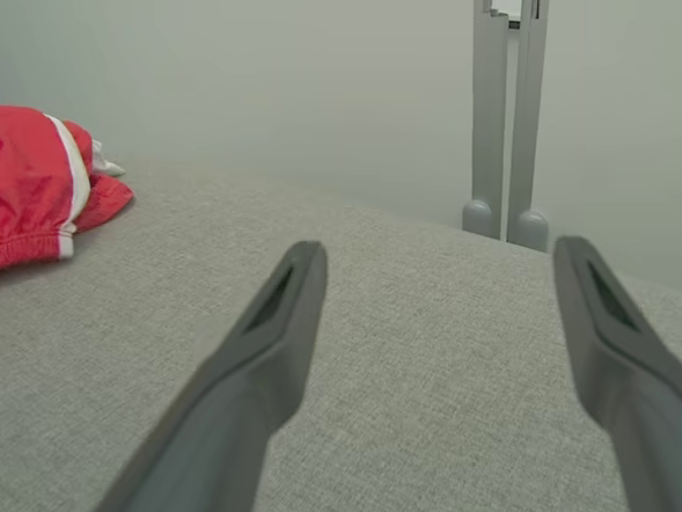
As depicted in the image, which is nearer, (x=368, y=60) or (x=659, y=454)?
(x=659, y=454)

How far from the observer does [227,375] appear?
0.266ft

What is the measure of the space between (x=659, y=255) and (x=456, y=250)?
35.5 centimetres

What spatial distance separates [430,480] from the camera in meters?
0.23

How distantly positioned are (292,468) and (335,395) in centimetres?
4.1

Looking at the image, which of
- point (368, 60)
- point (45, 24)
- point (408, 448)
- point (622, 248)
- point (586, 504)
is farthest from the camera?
point (45, 24)

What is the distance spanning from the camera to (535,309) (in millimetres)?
322

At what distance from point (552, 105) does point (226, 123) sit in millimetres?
508

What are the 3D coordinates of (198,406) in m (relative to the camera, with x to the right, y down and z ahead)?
(-0.018, 0.019, 0.077)

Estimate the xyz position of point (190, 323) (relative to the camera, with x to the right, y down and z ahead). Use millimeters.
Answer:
(-83, 37, 336)

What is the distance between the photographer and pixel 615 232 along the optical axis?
62.7 centimetres

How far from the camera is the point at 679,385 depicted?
0.07 meters

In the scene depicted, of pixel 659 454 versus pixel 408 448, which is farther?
pixel 408 448

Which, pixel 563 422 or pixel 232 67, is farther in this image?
pixel 232 67

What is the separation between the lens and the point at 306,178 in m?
0.85

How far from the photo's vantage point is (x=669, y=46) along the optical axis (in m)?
0.50

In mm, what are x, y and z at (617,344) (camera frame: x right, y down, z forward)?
(40, 13, 79)

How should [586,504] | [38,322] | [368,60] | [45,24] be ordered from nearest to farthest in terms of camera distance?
[586,504] → [38,322] → [368,60] → [45,24]

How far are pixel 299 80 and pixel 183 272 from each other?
468mm

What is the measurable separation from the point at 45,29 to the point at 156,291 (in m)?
0.89

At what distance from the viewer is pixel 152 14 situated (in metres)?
0.87

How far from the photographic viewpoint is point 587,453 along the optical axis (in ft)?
0.76

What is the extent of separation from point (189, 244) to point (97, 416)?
15.4 centimetres
